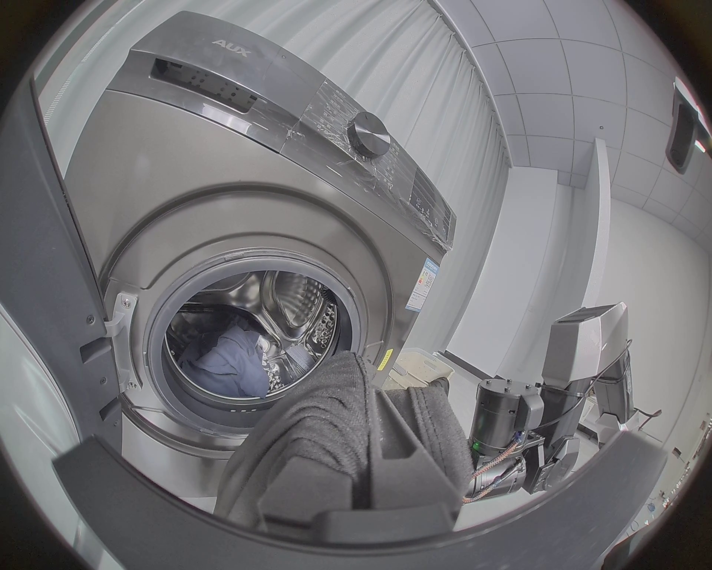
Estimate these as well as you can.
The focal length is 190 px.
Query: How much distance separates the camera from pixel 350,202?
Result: 0.23 metres
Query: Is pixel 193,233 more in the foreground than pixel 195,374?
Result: yes
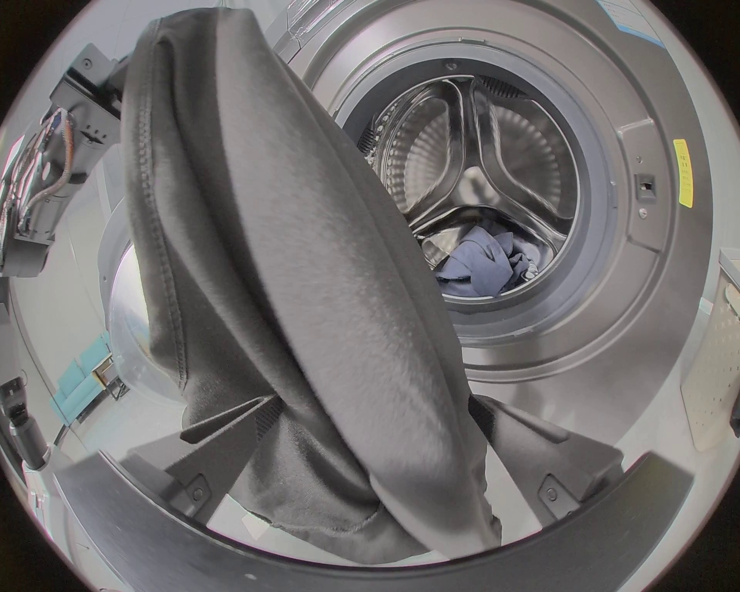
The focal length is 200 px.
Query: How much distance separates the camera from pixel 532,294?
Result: 0.20 metres
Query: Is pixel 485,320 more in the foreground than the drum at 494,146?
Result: yes
